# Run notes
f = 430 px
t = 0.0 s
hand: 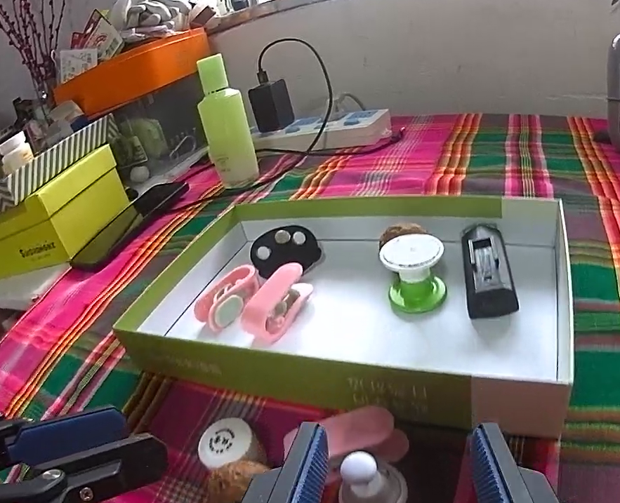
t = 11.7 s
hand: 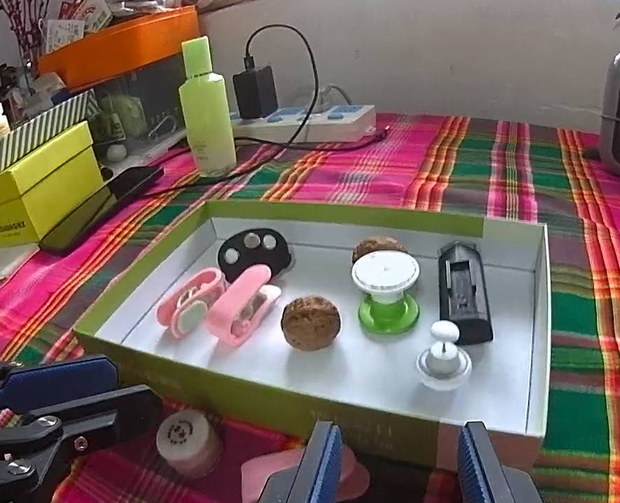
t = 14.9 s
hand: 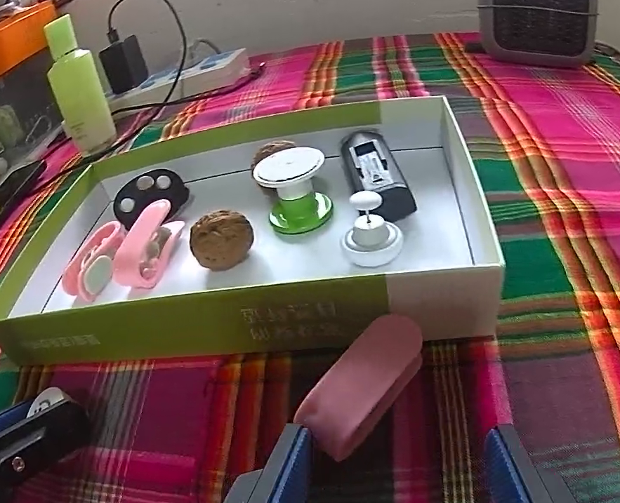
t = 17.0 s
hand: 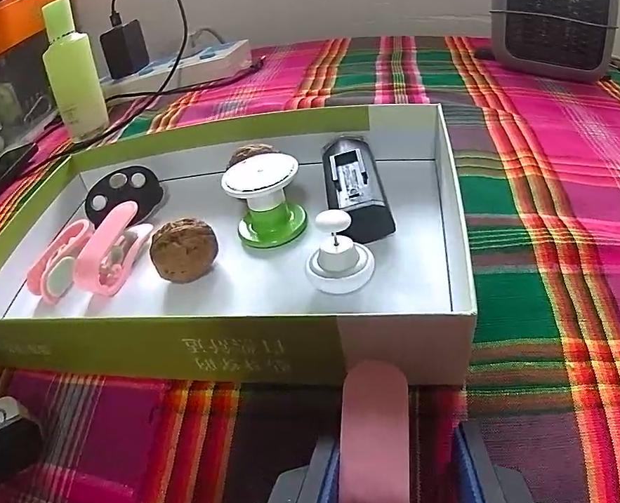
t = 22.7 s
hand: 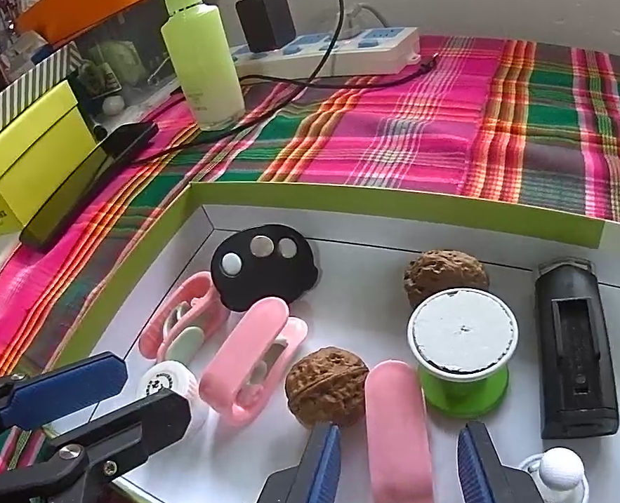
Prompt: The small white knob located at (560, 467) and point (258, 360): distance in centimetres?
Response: ~10.5 centimeters

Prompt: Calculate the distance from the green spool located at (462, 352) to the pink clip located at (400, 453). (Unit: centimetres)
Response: ~3.5 centimeters

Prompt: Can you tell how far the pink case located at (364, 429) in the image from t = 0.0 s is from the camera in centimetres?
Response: ~15.0 centimeters

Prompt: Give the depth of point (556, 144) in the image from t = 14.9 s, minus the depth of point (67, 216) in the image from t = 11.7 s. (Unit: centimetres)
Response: -21.5 centimeters

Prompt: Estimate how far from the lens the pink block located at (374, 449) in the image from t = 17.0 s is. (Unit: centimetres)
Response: ~9.6 centimeters

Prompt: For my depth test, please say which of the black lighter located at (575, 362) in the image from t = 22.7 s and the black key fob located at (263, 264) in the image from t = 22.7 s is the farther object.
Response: the black key fob

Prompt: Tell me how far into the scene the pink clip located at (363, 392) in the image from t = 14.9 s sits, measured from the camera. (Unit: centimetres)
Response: ~11.7 centimeters

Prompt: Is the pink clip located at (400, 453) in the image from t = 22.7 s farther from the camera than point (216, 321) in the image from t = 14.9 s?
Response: no

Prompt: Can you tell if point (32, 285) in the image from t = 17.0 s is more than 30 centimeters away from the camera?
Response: no

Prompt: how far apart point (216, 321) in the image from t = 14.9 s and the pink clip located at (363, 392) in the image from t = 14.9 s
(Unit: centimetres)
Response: ~6.1 centimeters

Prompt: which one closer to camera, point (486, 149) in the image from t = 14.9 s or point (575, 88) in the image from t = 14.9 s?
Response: point (486, 149) in the image from t = 14.9 s

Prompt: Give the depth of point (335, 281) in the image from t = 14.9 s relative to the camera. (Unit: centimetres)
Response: ~13.2 centimeters

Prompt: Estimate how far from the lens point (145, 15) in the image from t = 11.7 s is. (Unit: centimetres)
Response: ~54.7 centimeters

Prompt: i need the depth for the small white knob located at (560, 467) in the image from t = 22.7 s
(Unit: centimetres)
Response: ~8.4 centimeters

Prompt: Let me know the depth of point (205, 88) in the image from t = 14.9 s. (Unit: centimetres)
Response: ~45.8 centimeters

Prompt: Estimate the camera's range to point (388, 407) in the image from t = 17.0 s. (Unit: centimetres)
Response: ~10.4 centimeters

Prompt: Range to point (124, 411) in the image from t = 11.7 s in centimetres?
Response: ~13.8 centimeters

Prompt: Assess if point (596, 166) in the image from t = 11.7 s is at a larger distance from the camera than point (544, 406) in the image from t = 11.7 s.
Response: yes

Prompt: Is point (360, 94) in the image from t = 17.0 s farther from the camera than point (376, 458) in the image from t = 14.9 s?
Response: yes

